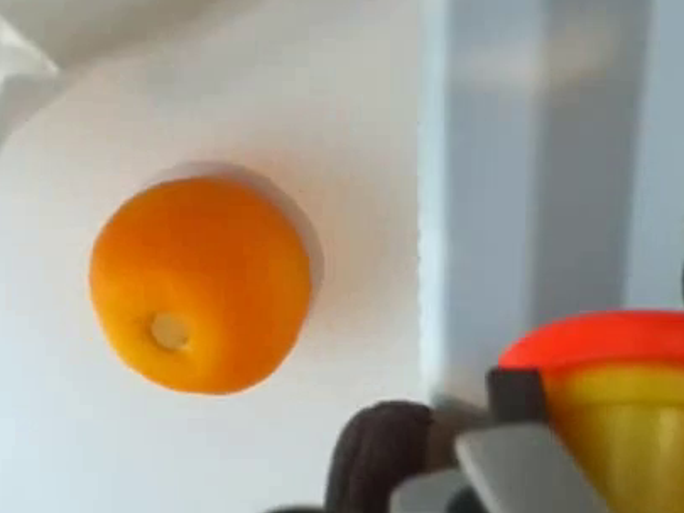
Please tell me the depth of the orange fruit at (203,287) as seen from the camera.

16.3 inches.

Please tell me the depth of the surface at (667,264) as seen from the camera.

9.9 inches.

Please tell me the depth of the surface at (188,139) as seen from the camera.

17.4 inches.

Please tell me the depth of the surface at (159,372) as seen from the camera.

17.0 inches.

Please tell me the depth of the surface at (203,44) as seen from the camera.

16.7 inches.

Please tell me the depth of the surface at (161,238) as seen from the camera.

16.4 inches.

